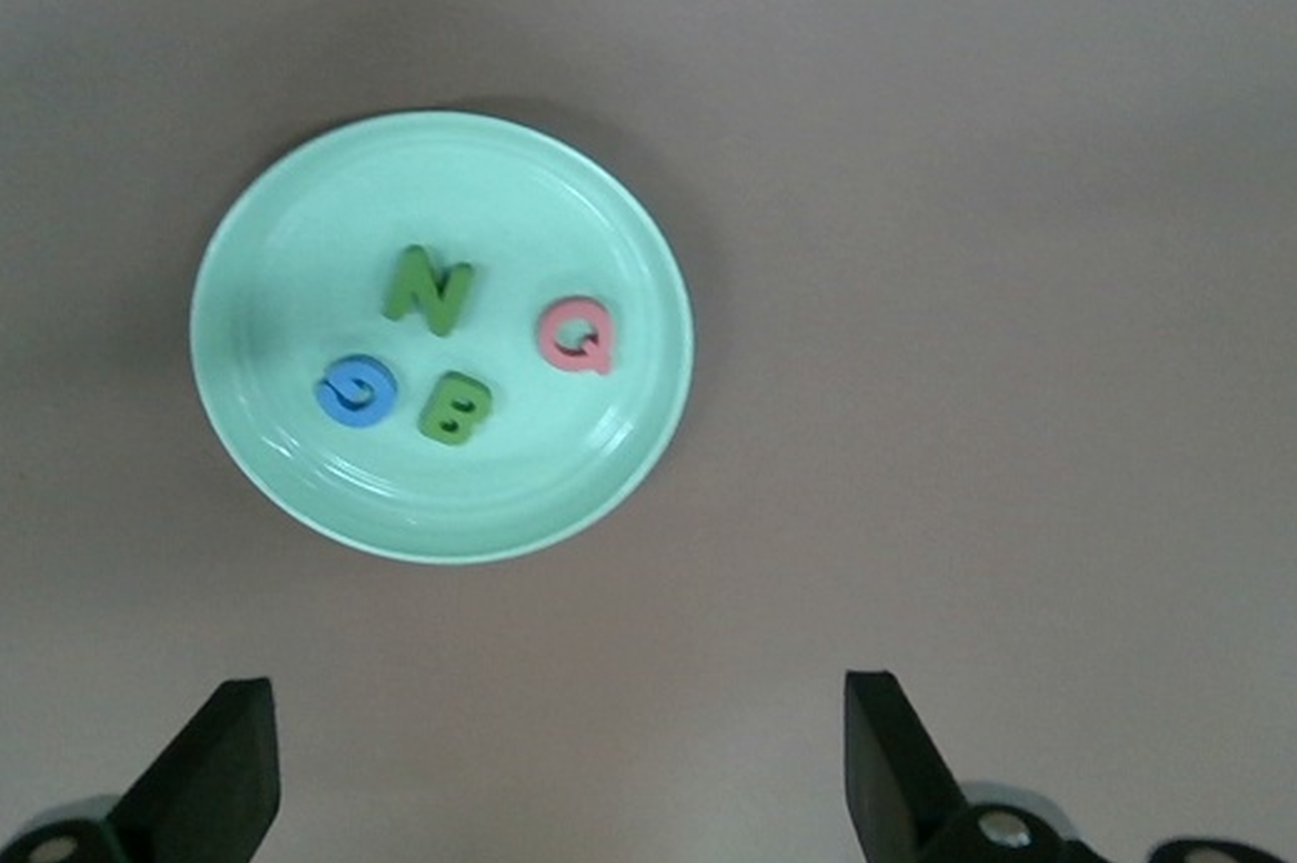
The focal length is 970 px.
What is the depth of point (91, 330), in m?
0.396
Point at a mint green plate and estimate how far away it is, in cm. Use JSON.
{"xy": [487, 193], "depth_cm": 38.4}
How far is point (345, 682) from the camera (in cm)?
48.1
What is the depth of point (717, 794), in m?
0.537
